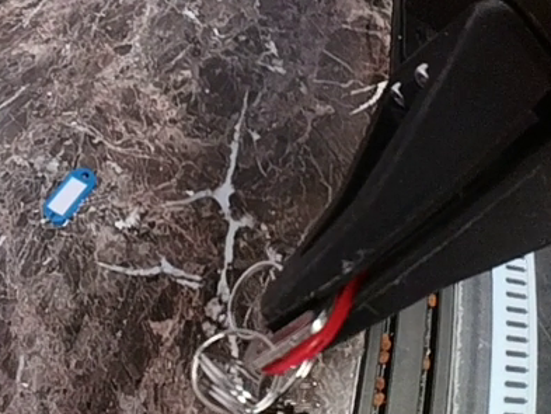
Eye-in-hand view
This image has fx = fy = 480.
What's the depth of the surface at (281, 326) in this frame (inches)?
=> 3.9 in
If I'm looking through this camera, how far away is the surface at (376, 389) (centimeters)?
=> 28.2 cm
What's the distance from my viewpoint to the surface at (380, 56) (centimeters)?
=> 43.0 cm
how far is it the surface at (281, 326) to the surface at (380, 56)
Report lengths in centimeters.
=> 38.2 cm
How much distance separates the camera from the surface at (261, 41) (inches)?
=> 16.6 in
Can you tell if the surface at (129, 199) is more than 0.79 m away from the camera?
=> no
